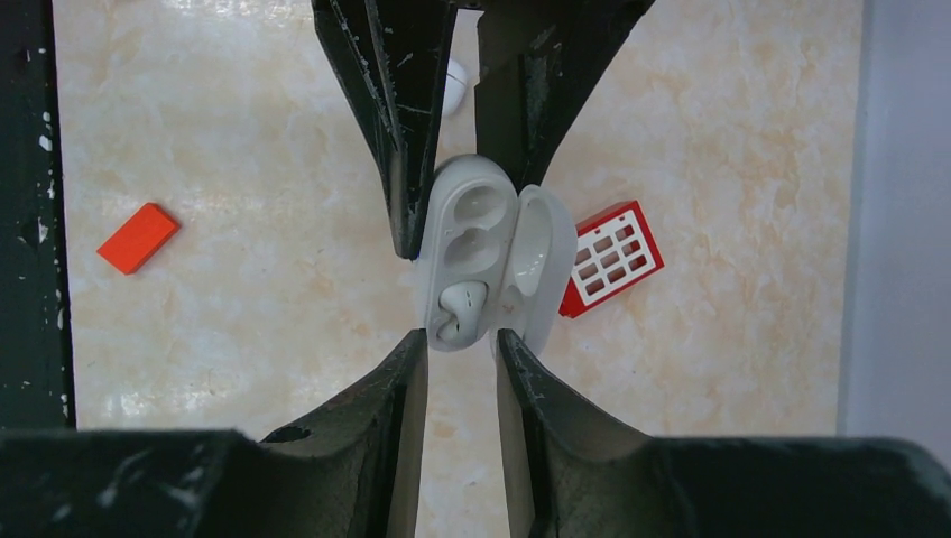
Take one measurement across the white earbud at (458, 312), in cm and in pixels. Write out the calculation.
Physical span ≈ 1.1 cm
Opposite edges: (443, 309), (479, 317)
Span in the image = √((479 - 443)² + (317 - 309)²) = 37 px
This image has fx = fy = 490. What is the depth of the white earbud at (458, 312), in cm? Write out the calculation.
Depth = focal length × physical span / span in the image = 490 × 1.1 / 37 = 14.6 cm
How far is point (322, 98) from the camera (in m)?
0.378
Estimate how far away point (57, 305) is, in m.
0.348
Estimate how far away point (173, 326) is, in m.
0.367
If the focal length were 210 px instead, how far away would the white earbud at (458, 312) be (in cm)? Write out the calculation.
Depth = focal length × physical span / span in the image = 210 × 1.1 / 37 = 6.2 cm
